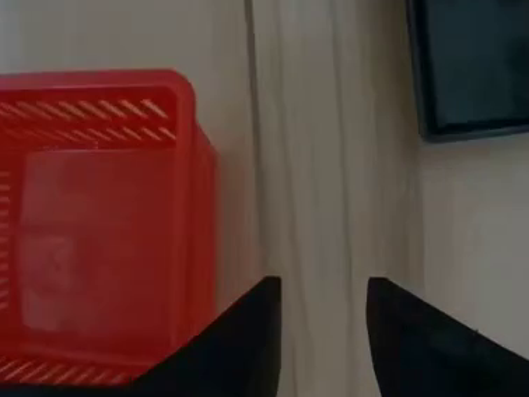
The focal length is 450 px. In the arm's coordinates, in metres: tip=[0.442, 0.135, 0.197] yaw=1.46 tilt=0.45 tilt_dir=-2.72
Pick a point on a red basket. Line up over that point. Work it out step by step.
Red basket: pixel (24, 225)
Where the gripper would land: (380, 261)
Gap right in the image ≈ -0.244 m
Gap up in the image ≈ 0.026 m
Image right, in the arm's axes = (cos(yaw), sin(yaw)) = (cos(1.46), sin(1.46)) = (0.111, 0.994)
Image up, in the arm's axes = (-sin(yaw), cos(yaw)) = (-0.994, 0.111)
Move = gap right · image right + gap up · image up = -0.244 · (0.111, 0.994) + 0.026 · (-0.994, 0.111) = (-0.053, -0.240) m
Goal = tip + move = (0.442, 0.135) + (-0.053, -0.240) = (0.389, -0.105) m
Length of the move = √((-0.053)² + (-0.240)²) = 0.246 m
Lined up already (within 0.02 m)? 0.246 ≥ 0.02, so no
